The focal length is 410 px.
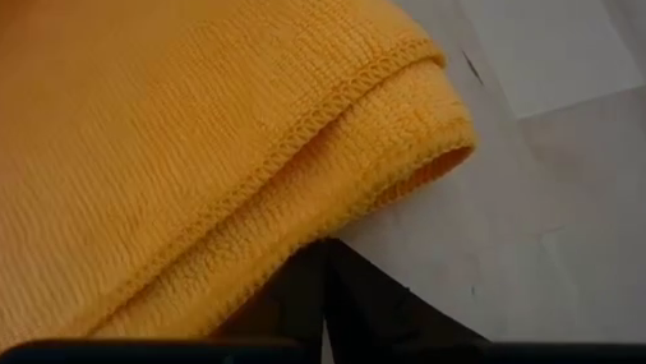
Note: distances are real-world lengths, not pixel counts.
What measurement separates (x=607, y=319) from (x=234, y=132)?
0.10 metres

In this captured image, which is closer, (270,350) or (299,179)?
(270,350)

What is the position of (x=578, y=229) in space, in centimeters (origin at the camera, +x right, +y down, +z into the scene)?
(6.1, 1.1, 10.3)

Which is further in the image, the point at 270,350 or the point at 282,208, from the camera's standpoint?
the point at 282,208

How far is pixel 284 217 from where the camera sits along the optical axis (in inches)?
3.75

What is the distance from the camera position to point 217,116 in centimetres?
10.0

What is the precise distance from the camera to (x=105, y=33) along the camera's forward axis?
113 mm

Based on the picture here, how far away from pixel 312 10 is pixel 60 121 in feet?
0.24

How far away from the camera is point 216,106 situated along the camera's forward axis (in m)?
0.10

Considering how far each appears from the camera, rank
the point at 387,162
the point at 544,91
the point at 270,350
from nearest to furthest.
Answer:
1. the point at 270,350
2. the point at 387,162
3. the point at 544,91

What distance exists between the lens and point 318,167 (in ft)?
0.31

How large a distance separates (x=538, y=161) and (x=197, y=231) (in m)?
0.09

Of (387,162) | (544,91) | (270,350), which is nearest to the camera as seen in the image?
(270,350)

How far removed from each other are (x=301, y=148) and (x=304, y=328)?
0.153 ft

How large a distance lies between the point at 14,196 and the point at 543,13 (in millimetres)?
150

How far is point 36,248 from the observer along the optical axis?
0.313 ft

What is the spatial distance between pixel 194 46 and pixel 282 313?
0.246 ft

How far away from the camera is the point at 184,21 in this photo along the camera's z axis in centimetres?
10.9

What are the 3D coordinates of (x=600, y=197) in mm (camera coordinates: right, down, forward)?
(67, 4, 105)

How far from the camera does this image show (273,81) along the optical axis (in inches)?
3.88

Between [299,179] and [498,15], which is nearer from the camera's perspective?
[299,179]

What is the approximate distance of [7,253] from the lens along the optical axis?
0.10 meters

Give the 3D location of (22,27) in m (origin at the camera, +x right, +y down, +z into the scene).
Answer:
(-0.092, -0.047, 0.119)
